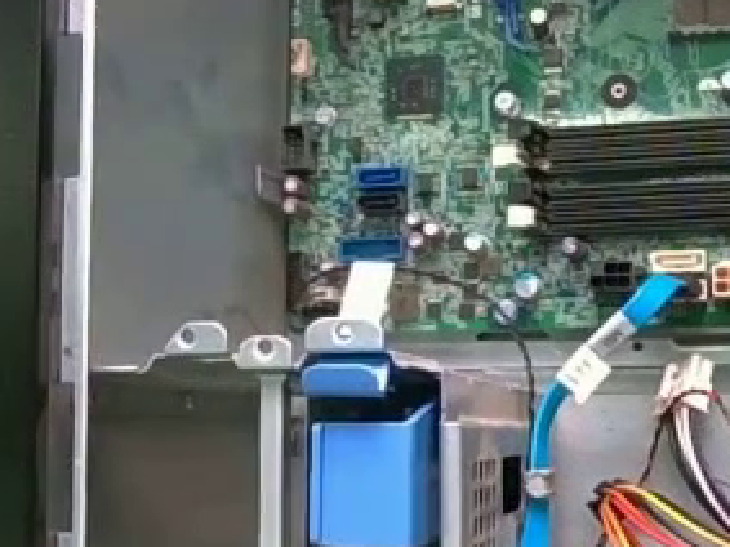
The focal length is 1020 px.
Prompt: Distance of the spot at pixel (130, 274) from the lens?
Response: approx. 29.0 cm

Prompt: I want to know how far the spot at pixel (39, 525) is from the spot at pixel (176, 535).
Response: approx. 8.6 cm

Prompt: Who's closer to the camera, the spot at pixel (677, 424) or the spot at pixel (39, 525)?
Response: the spot at pixel (39, 525)

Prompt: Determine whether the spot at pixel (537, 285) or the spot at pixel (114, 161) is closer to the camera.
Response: the spot at pixel (114, 161)

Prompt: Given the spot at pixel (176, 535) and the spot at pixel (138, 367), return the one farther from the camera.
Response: the spot at pixel (176, 535)

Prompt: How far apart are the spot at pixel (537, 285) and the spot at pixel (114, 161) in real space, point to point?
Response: approx. 13.8 cm

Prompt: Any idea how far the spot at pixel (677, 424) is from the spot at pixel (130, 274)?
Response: approx. 17.1 cm

